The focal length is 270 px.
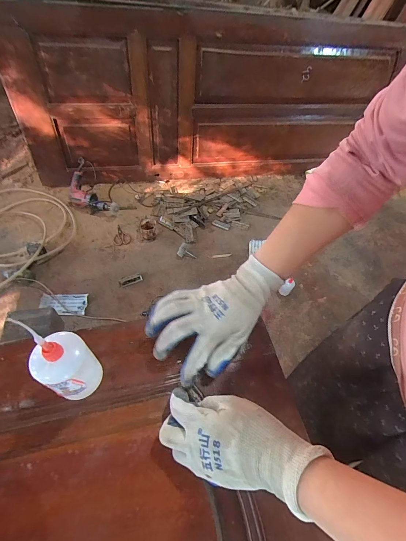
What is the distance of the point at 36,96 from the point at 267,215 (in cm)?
142.5

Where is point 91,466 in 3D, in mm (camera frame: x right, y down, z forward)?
(-122, 215, 294)

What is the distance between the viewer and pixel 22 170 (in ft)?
5.942

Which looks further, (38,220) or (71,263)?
(38,220)

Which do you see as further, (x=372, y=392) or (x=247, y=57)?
(x=247, y=57)

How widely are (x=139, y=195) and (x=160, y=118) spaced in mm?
478

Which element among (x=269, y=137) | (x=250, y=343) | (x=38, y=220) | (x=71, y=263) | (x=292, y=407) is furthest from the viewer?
(x=269, y=137)

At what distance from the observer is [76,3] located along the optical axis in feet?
3.942

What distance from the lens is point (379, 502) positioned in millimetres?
187

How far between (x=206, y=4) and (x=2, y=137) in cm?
180.8

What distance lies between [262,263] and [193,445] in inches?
8.87

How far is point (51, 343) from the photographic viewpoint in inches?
10.11

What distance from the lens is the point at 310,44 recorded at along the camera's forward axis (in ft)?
4.688

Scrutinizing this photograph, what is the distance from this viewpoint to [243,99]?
1.598 metres

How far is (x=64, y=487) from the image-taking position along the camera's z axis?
0.283 meters

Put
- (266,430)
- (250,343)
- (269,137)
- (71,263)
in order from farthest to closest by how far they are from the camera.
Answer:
1. (269,137)
2. (71,263)
3. (250,343)
4. (266,430)

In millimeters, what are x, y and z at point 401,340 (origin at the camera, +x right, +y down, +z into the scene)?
(254, 90, 343)

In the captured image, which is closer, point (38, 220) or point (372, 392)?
point (372, 392)

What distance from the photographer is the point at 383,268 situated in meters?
1.489

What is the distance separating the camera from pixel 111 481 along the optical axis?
0.947 feet

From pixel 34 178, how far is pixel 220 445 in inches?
82.91

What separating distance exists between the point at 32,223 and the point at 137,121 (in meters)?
0.852

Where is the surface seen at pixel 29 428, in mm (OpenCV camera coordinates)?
(-208, 190, 321)
